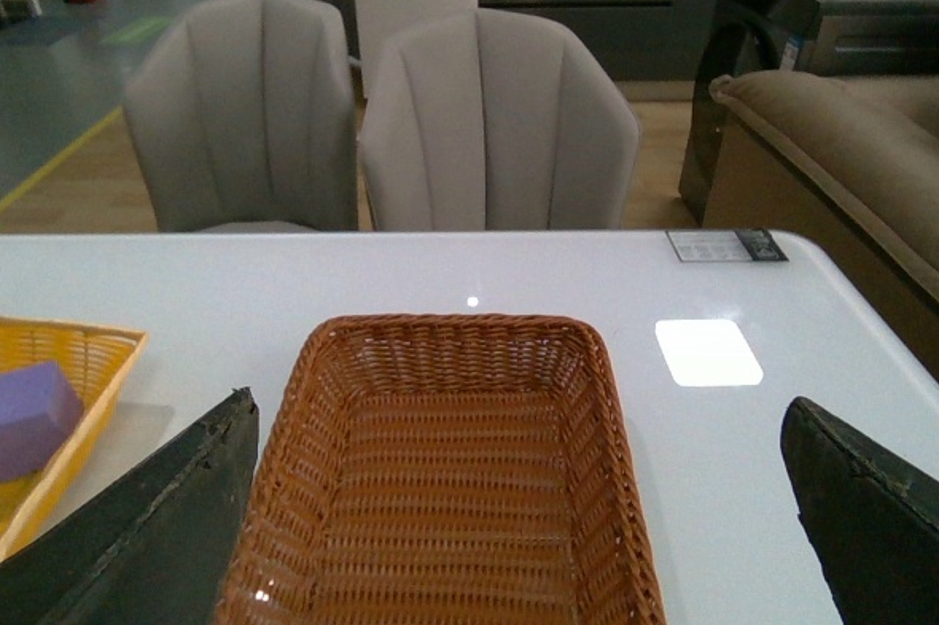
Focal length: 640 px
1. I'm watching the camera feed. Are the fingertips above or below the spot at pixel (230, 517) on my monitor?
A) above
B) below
A
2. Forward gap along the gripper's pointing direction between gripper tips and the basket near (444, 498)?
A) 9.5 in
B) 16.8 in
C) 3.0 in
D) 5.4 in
A
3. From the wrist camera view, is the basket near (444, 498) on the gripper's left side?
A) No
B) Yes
B
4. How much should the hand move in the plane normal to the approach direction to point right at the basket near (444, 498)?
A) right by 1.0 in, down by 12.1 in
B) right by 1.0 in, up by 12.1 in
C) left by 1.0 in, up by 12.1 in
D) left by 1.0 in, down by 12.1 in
D
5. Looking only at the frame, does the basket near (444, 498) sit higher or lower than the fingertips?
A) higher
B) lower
B
